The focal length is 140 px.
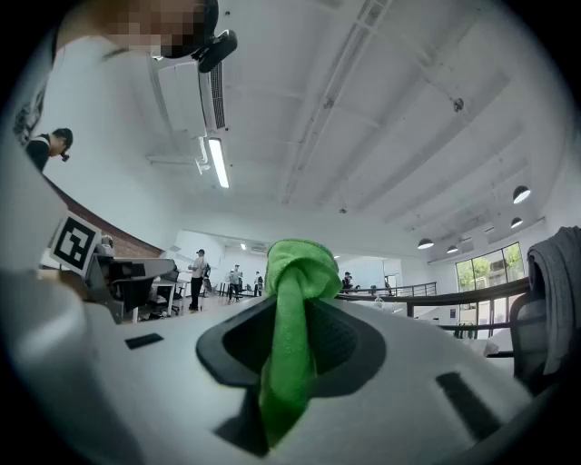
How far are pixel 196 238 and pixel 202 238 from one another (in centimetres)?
37.4

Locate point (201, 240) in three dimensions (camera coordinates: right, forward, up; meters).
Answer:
(-3.264, 4.488, -0.449)

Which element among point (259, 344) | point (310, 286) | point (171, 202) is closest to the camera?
point (259, 344)

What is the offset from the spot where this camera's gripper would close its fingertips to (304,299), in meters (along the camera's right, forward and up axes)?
(0.018, -0.009, -0.002)

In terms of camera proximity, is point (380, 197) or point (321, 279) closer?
point (321, 279)

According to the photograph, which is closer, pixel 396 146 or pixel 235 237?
pixel 396 146

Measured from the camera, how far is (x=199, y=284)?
319.7cm

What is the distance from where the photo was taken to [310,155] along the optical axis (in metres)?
2.47

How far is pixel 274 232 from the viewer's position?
12.752 feet

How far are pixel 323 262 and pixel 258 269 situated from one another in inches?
225.15

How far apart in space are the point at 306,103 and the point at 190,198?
4.07 m

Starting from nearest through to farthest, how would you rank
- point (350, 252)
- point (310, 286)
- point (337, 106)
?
point (310, 286) < point (337, 106) < point (350, 252)

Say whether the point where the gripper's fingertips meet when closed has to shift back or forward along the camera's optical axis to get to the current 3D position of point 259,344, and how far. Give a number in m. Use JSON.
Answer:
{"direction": "back", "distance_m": 0.037}

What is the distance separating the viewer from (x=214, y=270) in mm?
5072

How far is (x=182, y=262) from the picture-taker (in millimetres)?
3364

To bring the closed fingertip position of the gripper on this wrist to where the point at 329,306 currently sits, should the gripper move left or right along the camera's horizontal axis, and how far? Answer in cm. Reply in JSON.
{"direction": "right", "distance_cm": 3.3}

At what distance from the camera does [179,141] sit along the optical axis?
6.261ft

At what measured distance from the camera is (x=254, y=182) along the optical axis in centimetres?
333.1

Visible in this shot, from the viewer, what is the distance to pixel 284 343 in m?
0.07

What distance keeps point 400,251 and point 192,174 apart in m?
7.30

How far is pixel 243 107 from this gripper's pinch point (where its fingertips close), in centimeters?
254.0

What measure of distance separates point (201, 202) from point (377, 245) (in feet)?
19.68

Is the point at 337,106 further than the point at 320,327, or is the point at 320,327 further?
the point at 337,106

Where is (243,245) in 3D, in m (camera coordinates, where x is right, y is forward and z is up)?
(-1.937, 5.425, -0.728)

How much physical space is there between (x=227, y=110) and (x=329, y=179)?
2.62m

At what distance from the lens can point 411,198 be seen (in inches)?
125.93

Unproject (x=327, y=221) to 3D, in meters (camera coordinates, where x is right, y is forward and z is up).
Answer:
(1.178, 4.279, 0.223)
